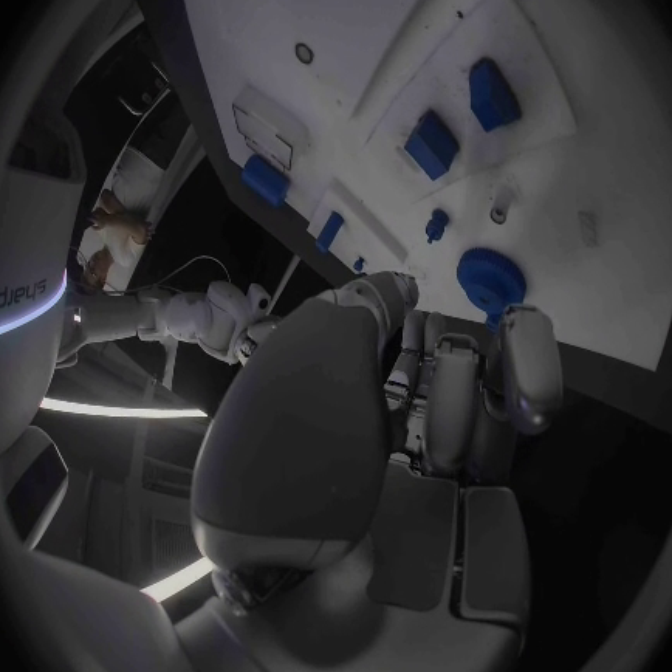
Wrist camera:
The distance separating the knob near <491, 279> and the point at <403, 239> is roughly 0.10 m.
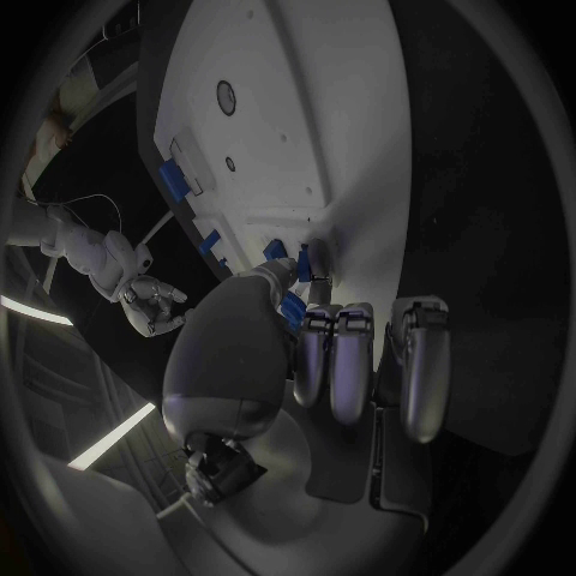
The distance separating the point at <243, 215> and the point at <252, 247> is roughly 0.05 m.
